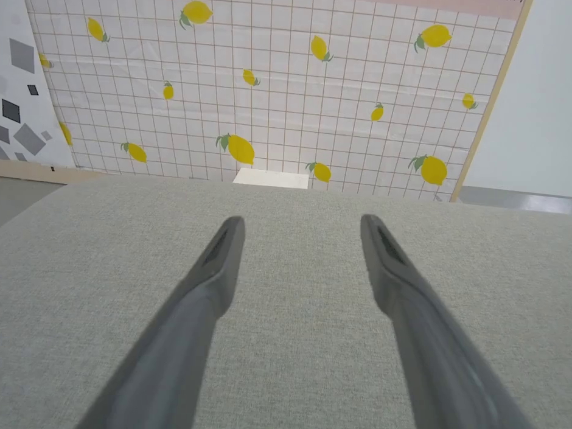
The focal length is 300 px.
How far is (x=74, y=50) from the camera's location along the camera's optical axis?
76.9 centimetres

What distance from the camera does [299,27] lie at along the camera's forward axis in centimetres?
69.8

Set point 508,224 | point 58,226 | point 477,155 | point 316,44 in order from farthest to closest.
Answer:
point 477,155
point 316,44
point 508,224
point 58,226

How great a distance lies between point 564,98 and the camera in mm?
870

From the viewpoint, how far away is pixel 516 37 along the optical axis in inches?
26.21

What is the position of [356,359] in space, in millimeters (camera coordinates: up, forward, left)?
(-97, 199, -47)

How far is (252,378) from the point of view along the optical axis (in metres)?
0.187

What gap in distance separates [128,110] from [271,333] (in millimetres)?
874

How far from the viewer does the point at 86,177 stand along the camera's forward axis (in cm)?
98.8

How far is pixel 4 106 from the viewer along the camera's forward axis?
2.884 feet

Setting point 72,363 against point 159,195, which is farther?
point 159,195

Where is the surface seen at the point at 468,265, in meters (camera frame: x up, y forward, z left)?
(-0.049, 0.281, -0.176)

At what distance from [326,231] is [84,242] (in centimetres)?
24.1

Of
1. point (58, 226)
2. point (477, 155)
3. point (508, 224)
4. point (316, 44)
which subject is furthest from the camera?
point (477, 155)

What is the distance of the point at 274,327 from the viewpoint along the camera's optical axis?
21.7cm

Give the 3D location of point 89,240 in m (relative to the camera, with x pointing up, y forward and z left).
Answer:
(-0.025, 0.291, 0.193)

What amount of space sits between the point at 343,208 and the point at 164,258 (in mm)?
211

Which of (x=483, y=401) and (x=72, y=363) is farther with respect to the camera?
(x=72, y=363)

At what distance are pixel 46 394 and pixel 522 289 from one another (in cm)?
36.7

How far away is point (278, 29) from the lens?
70.4 centimetres

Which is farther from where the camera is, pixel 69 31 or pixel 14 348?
pixel 69 31

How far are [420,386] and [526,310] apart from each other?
25.3 cm

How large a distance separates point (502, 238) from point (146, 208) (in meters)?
0.410
